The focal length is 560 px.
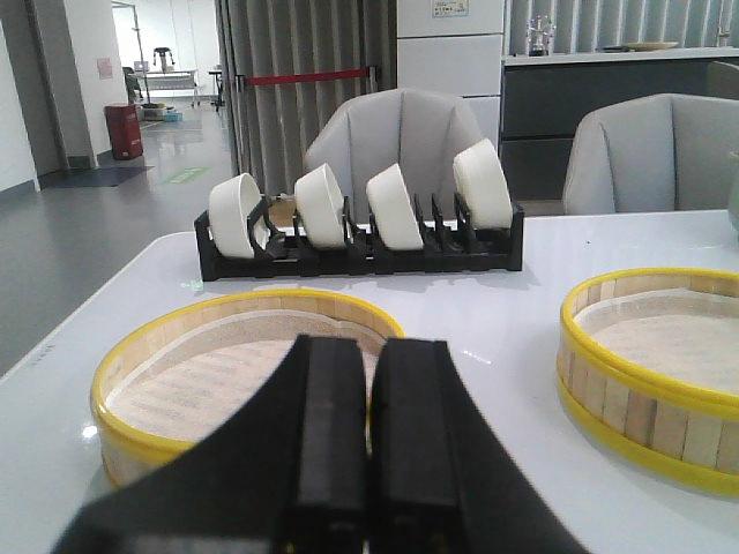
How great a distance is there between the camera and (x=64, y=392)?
0.49m

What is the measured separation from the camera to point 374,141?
158.1 cm

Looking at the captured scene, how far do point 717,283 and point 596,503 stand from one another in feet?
0.89

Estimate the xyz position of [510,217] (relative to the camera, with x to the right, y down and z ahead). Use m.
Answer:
(0.173, -0.042, 0.699)

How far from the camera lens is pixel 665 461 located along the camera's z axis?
363 millimetres

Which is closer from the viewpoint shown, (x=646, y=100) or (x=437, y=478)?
(x=437, y=478)

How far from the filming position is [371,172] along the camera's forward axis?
159.5 centimetres

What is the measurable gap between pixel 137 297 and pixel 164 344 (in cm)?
23.5

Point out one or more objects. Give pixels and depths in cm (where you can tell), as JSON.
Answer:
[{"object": "central basket", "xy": [658, 369]}, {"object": "bowl rack", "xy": [359, 247], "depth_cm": 72.9}]

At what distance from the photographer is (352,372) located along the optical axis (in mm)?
101

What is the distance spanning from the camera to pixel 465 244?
74.2 centimetres

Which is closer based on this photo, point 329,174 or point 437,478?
point 437,478

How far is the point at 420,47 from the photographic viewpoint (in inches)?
128.78

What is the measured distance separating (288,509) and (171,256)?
0.80 meters

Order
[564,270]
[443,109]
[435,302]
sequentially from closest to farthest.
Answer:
[435,302] → [564,270] → [443,109]

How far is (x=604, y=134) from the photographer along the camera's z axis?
42.18 inches

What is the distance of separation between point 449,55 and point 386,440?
341.5 cm

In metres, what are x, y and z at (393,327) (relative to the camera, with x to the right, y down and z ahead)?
(0.018, 0.059, 0.440)
